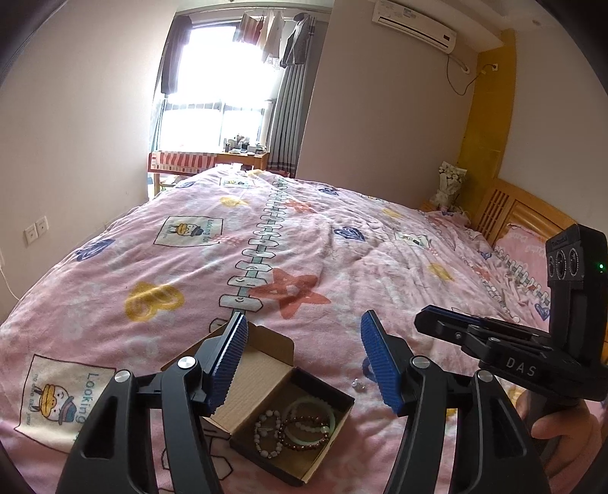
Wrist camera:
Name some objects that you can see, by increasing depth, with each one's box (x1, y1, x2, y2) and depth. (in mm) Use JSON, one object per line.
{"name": "brown bead bracelet", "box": [278, 416, 329, 451], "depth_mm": 268}
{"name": "open cardboard box", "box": [162, 323, 355, 486], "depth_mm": 293}
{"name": "wooden desk", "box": [152, 152, 270, 196], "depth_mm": 1888}
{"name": "gray curtain", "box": [269, 19, 327, 177], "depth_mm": 2025}

